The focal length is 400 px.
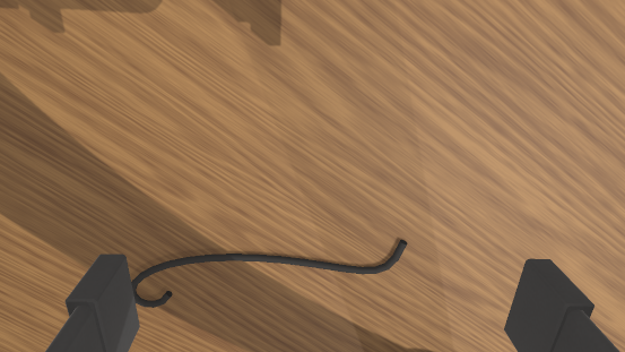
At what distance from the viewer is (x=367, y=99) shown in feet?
0.83

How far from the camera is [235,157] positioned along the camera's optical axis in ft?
0.90

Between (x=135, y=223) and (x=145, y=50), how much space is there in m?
0.13

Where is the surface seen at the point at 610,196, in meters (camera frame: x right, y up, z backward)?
(0.204, -0.014, -0.277)

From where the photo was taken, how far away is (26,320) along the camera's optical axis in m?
0.35

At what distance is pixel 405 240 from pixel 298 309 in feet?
0.36

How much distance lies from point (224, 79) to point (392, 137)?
0.12 meters

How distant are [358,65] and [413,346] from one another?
0.25 metres

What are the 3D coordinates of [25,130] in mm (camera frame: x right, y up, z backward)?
(-201, 32, -271)

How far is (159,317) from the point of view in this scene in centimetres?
34.3

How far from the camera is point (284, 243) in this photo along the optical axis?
304 millimetres

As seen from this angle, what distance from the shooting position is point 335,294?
12.78 inches

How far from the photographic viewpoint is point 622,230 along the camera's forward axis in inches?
11.37

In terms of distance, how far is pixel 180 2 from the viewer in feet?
0.76

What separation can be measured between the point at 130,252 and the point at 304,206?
148mm

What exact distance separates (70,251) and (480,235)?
1.055 feet

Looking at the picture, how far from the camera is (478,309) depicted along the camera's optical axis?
0.33 metres

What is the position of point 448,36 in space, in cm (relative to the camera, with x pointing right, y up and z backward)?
(8.0, 8.2, -23.6)
